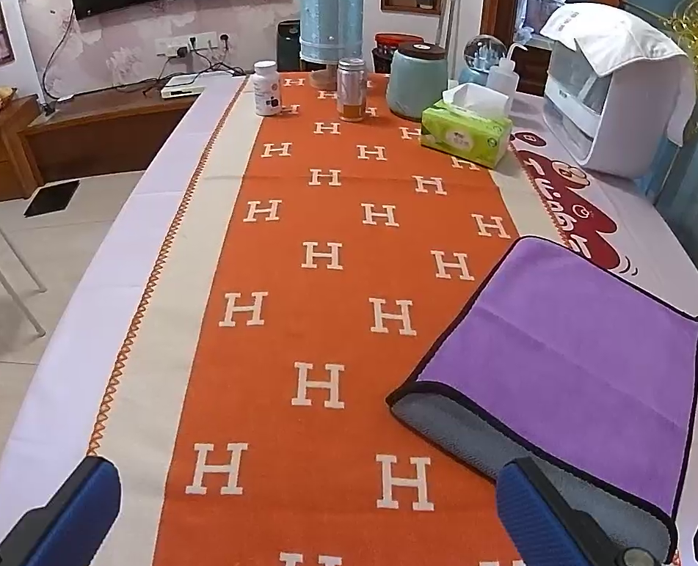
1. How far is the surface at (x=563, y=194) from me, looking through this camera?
The distance between the camera and the surface at (x=563, y=194) comes out to 659 mm.
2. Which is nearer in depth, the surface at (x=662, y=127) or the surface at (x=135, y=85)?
In the depth comparison of the surface at (x=662, y=127) and the surface at (x=135, y=85), the closer one is the surface at (x=662, y=127).
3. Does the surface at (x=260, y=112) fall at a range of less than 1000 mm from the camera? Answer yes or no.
Yes.
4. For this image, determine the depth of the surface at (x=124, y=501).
Along the camera's viewing axis, the surface at (x=124, y=501) is 294 mm out.
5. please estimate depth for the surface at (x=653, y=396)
The camera sees the surface at (x=653, y=396) at a depth of 386 mm.
